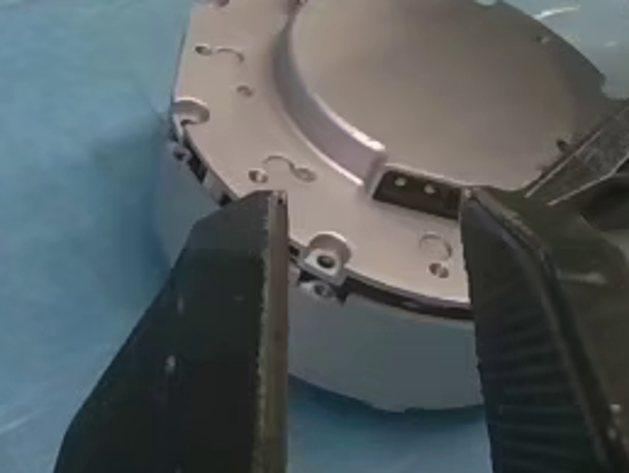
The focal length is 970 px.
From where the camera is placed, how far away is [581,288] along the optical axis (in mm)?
78

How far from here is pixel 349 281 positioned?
148mm

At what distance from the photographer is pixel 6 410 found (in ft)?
0.527

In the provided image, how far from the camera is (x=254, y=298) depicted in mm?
77

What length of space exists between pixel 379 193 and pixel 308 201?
0.039 feet

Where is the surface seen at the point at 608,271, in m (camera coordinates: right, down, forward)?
(0.024, 0.003, 0.081)

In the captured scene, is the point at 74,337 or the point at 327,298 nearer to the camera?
the point at 327,298

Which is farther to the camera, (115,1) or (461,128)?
(115,1)

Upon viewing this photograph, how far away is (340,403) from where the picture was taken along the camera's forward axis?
0.176m

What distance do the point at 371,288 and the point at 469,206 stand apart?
5.0cm

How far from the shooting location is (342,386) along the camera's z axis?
0.168m

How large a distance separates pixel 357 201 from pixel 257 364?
0.090 m

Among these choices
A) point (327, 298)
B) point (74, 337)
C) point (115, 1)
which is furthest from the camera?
point (115, 1)

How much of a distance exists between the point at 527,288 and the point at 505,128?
9.1 centimetres

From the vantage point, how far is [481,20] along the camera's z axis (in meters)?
0.186

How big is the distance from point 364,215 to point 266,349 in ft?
0.283

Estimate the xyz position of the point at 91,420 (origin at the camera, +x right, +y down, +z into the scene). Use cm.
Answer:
(-1.7, 1.4, 7.2)

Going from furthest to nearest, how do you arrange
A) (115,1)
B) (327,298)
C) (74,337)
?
(115,1) > (74,337) > (327,298)

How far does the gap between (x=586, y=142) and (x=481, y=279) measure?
71 mm

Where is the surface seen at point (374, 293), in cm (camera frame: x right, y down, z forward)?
(0.9, 0.9, 14.9)

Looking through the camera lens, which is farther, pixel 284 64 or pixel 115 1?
pixel 115 1

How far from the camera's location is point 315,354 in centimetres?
16.2

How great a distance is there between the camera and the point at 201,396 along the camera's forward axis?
2.67 inches
